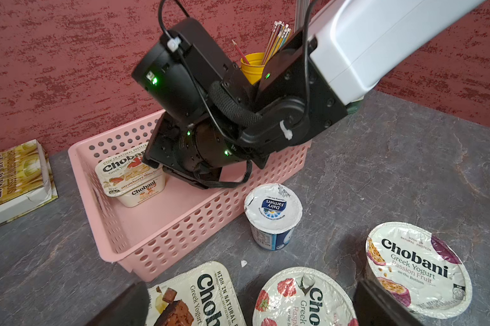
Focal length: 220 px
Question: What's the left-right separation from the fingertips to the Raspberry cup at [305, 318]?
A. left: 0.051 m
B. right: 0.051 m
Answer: B.

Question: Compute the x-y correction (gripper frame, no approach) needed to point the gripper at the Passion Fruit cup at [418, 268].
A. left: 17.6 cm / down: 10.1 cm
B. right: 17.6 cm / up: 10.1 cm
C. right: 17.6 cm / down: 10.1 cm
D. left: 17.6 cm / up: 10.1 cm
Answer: C.

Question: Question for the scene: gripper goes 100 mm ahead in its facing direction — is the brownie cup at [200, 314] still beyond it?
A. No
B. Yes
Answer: A.

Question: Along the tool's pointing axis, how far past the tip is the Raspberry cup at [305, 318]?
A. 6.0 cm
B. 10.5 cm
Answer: A.

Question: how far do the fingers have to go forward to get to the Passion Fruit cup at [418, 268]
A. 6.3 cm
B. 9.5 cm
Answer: B.

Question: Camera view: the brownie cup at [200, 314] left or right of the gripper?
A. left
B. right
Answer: A.

